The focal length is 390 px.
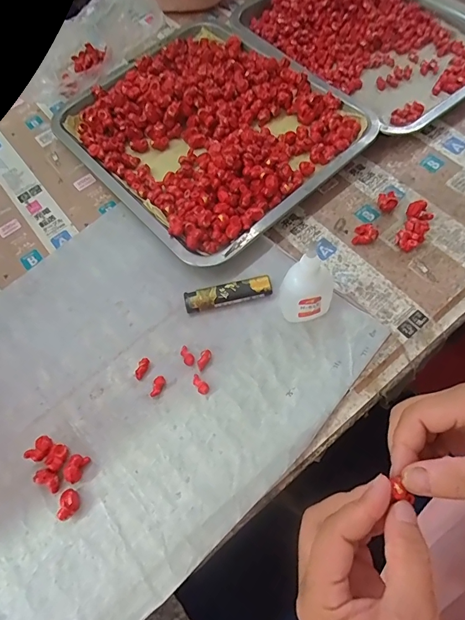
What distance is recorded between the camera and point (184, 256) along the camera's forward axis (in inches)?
14.39

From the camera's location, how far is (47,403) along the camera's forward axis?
0.331 metres

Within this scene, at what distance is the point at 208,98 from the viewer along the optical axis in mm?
444

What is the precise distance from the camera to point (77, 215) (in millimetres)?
421

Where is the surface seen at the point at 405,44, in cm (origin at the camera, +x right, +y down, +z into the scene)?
(21.3, -32.7, 47.7)

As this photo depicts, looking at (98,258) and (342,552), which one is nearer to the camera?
(342,552)

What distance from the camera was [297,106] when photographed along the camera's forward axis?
43.0 centimetres

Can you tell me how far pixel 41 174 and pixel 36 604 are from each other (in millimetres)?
415

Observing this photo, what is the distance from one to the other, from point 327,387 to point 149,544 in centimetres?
17.8

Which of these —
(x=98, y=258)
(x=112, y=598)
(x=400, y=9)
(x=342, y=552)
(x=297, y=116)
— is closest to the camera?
(x=342, y=552)

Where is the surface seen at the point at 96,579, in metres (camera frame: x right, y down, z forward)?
(-0.096, 0.190, 0.272)

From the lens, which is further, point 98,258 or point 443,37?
point 443,37

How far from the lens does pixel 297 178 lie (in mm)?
396

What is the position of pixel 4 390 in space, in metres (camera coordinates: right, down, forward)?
(-0.200, 0.071, 0.339)

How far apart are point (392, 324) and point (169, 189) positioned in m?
0.260

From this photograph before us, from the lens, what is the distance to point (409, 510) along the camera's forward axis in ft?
0.742

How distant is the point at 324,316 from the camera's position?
13.56 inches

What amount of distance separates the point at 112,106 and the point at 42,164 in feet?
0.350

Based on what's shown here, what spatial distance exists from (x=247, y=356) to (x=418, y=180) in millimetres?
258

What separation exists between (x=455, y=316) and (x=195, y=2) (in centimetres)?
53.6

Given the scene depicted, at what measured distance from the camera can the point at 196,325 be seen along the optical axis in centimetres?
35.3

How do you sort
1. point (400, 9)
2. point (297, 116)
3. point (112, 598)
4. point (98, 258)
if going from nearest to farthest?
1. point (112, 598)
2. point (98, 258)
3. point (297, 116)
4. point (400, 9)

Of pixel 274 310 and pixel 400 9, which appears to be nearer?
pixel 274 310
